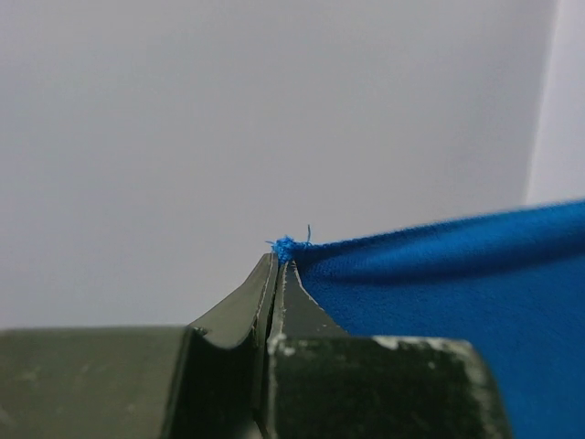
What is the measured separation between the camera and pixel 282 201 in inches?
27.51

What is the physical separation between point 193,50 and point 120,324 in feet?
1.751

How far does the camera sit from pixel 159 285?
0.706 metres

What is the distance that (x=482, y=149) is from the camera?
30.36 inches

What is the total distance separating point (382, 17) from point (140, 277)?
2.110 ft

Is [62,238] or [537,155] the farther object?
[537,155]

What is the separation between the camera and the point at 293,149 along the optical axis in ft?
2.173

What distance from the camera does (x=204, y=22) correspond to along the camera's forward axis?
1.803 ft

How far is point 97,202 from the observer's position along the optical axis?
0.614 m

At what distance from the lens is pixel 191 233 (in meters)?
0.679

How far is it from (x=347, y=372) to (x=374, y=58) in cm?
69.1

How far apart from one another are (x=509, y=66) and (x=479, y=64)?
2.95 inches

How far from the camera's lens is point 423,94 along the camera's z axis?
686 mm

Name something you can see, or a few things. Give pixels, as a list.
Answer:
- cloth (457, 283)

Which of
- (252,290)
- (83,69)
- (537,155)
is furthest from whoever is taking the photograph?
(537,155)

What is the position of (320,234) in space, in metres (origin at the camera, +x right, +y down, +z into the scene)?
(0.062, 0.023, 0.750)

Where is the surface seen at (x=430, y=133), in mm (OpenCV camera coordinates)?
(284, -181, 724)

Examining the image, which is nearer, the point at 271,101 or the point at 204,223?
the point at 271,101
